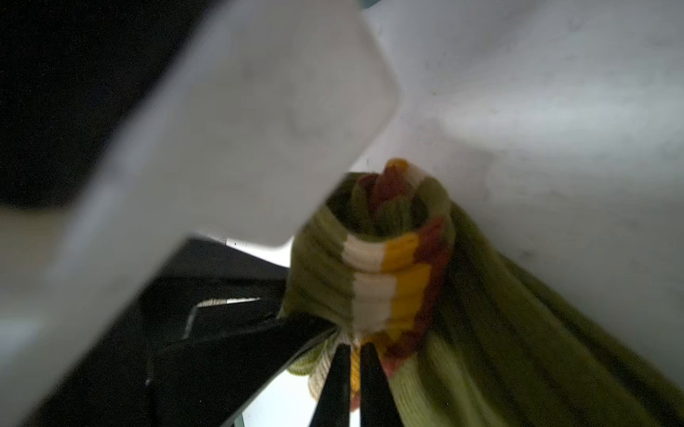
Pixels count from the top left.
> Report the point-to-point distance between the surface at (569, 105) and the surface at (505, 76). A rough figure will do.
0.02m
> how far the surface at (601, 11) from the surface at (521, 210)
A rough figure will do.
0.05m
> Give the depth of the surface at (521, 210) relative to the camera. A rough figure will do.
0.08m
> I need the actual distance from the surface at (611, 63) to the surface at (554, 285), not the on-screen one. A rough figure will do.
0.05m
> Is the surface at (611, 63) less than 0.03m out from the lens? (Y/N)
N
